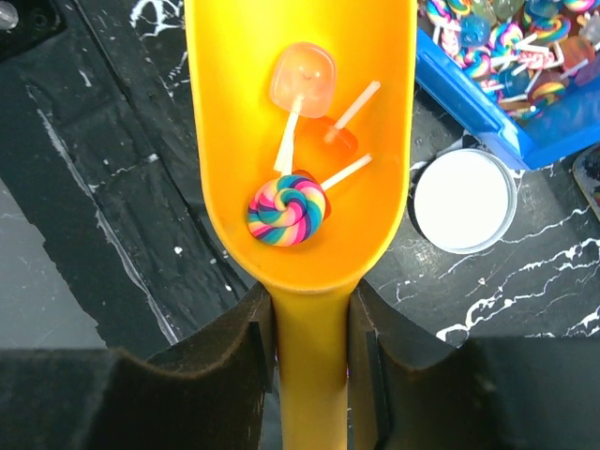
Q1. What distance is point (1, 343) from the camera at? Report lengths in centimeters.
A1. It's roughly 35.0 centimeters from the lens.

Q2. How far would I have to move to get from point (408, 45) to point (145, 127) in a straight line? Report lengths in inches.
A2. The distance is about 10.8 inches.

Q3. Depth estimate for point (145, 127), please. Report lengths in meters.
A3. 0.331 meters from the camera.

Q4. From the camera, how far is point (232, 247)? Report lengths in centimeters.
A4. Around 11.9 centimeters.

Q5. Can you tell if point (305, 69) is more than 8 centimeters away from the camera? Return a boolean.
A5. True

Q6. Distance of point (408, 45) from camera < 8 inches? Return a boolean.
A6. True

